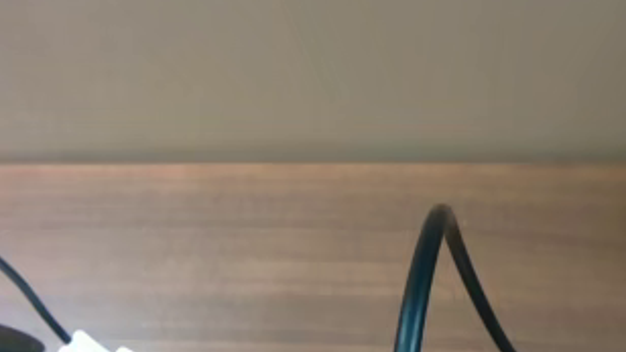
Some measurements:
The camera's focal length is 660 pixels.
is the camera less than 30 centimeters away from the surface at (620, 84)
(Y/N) N
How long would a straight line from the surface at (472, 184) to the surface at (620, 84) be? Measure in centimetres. 18
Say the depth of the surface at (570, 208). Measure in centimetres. 66
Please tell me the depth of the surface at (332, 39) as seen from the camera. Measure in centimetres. 65
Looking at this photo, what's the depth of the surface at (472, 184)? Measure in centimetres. 71
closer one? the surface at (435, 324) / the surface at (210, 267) surface at (435, 324)
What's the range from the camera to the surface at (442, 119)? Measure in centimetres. 71
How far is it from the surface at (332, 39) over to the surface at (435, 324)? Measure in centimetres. 29
